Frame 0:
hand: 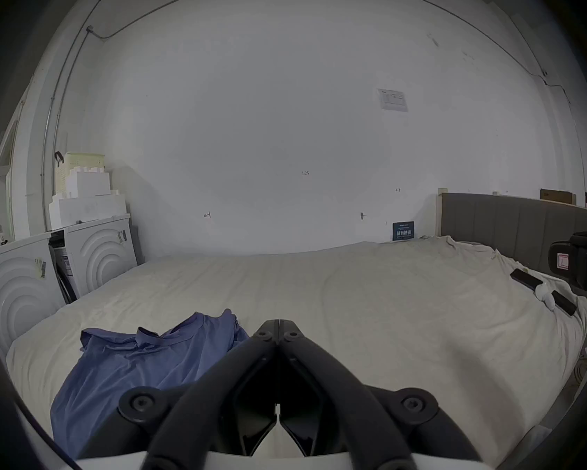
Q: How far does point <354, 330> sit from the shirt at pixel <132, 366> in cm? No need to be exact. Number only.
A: 53
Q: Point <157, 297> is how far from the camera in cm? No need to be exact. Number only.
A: 60
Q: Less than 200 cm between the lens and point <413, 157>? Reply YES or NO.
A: YES
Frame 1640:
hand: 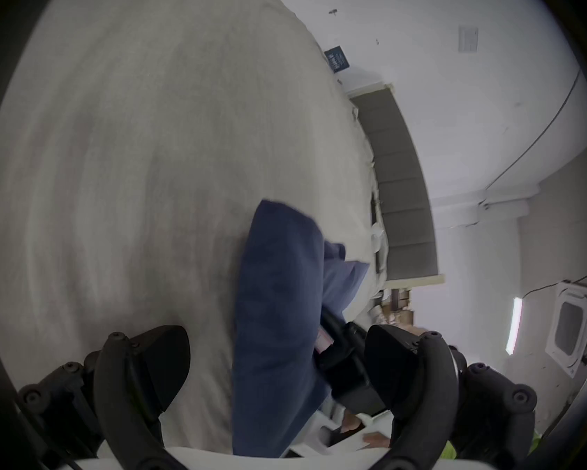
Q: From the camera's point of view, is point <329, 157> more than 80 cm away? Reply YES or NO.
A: NO
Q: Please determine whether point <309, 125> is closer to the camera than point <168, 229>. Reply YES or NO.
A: NO
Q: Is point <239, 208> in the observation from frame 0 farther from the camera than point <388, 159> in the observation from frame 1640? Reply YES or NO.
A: YES
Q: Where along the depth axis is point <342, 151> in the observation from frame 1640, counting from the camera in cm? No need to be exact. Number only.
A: 47
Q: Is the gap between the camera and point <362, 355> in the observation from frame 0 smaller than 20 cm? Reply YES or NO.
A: NO
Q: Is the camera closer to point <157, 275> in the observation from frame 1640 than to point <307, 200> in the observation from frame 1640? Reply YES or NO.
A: YES
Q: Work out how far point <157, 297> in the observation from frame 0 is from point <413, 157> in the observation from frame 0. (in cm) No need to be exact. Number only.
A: 161
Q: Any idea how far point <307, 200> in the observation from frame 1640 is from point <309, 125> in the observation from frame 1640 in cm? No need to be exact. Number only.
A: 13
